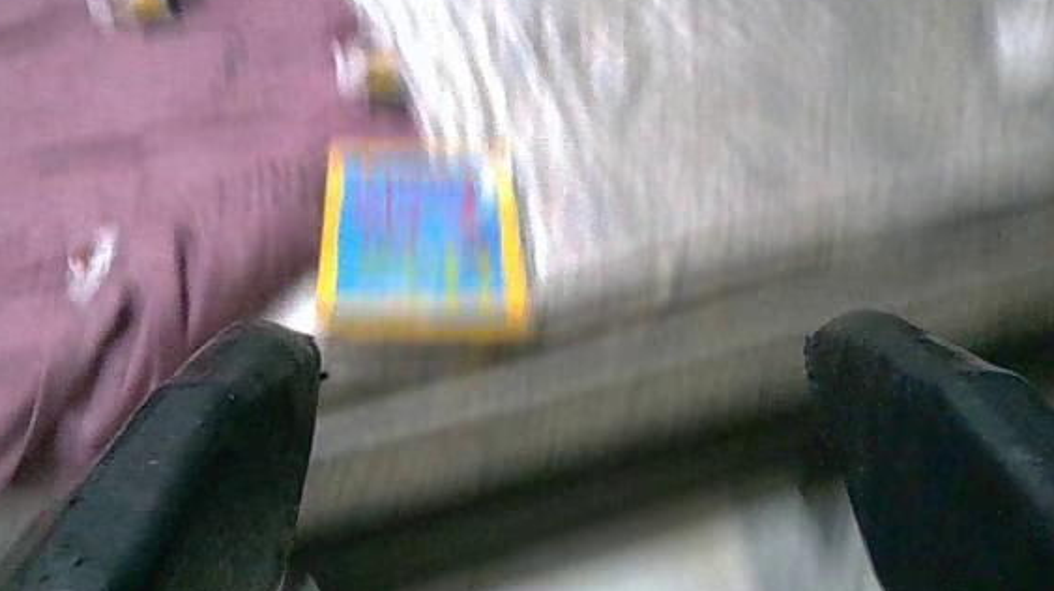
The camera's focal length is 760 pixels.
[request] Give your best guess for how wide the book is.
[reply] 160 mm
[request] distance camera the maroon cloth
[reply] 725 mm
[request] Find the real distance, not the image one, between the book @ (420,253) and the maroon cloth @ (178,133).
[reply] 304 mm
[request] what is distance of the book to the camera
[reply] 601 mm
